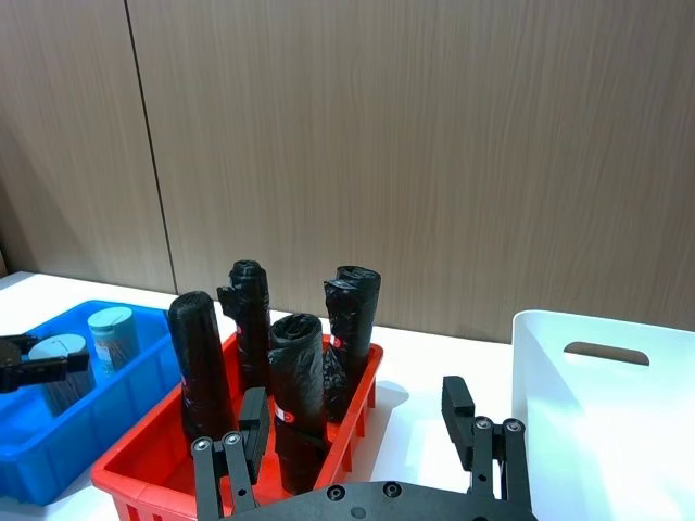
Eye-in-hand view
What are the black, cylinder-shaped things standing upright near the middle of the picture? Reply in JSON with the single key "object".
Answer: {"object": "rolls of black plastic bags"}
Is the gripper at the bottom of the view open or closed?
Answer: It is open.
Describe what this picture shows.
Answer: A black gripper reaches over a white table holding a red basket with four black plastic rolls, a blue bin with two light-coloured canisters, and a white container with a handle slot, all in front of a wood-panelled wall.
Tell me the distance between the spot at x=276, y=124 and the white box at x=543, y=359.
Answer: 45.3 cm
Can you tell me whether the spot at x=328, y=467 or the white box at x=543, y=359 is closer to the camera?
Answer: the spot at x=328, y=467
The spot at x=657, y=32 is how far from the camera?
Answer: 43.4 cm
